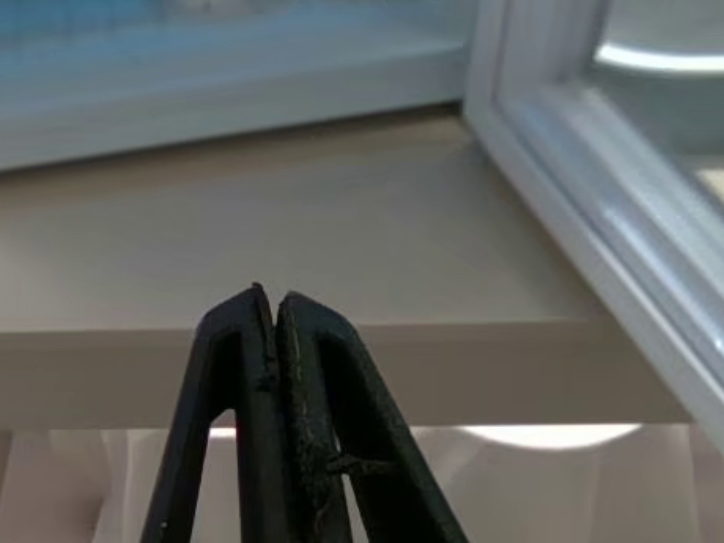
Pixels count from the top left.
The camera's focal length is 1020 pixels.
The camera's distance to pixel x=21, y=469 is greater than its distance to pixel x=82, y=205 by 0.429m.
The range from the camera to pixel x=77, y=496 is 1.014m.
In this image, the depth of pixel x=104, y=5 is roughly 0.656m.
Relative to the camera, pixel x=509, y=181 sits at a depth of 0.623m.
The distance from pixel x=520, y=60 to pixel x=77, y=496 is 0.670m.
From the lens, pixel x=520, y=60 is about 0.570m away.
The actual distance between pixel x=104, y=5 and pixel x=509, y=181 is close to 0.275m.
The z-distance from the camera to pixel x=74, y=208 is 0.598m.
